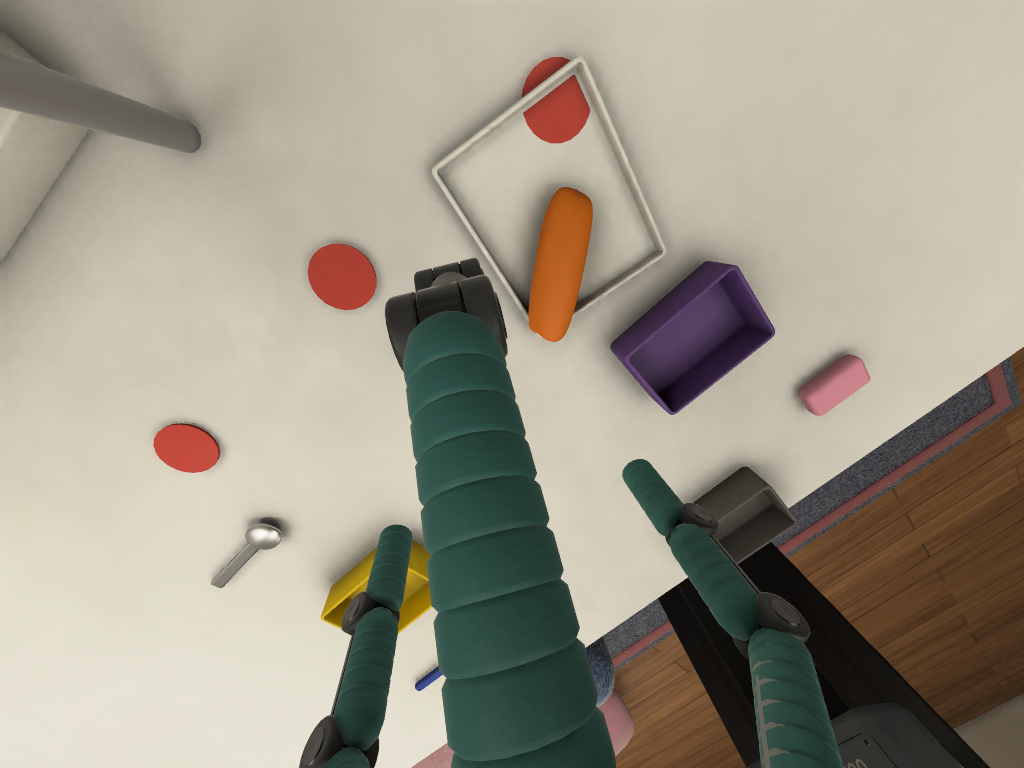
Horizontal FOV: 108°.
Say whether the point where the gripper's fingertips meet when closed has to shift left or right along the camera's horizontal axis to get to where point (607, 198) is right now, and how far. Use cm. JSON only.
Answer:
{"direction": "right", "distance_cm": 6.4}

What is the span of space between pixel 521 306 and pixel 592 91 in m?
0.122

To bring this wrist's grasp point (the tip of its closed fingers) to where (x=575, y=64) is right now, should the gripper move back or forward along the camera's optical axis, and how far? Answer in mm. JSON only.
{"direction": "forward", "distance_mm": 23}

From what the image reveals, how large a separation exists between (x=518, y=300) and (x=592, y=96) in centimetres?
11.8

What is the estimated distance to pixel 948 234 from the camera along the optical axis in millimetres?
275

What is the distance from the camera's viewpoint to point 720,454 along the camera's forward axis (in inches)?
13.07

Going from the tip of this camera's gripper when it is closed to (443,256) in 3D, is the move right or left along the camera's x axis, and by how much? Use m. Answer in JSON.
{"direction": "left", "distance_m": 0.039}

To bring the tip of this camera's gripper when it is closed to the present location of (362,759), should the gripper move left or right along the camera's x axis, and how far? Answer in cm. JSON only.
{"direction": "left", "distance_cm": 3.8}

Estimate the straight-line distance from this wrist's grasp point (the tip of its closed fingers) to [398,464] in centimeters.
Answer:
15.1

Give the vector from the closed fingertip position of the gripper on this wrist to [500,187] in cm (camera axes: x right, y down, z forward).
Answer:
(-0.2, -14.5, 4.9)

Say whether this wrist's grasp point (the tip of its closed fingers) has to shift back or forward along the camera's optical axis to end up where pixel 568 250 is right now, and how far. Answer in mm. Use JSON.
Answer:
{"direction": "forward", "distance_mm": 41}

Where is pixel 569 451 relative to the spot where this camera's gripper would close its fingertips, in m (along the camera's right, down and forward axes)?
(0.053, 0.028, 0.136)

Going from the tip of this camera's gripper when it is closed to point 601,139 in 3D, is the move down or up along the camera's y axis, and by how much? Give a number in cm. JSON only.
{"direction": "up", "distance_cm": 17.1}

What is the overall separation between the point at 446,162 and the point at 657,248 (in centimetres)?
14.2

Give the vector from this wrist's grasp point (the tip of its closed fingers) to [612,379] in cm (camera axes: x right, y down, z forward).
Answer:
(8.2, -3.1, 11.4)

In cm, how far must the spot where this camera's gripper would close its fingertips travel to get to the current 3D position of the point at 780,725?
12.2

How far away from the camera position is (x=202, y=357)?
24.2 centimetres

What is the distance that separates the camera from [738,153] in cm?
23.5

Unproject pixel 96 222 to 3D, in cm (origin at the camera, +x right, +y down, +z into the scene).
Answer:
(-23.0, -8.9, 20.7)

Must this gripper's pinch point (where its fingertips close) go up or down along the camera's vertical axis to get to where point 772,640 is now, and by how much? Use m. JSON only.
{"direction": "down", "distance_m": 0.046}
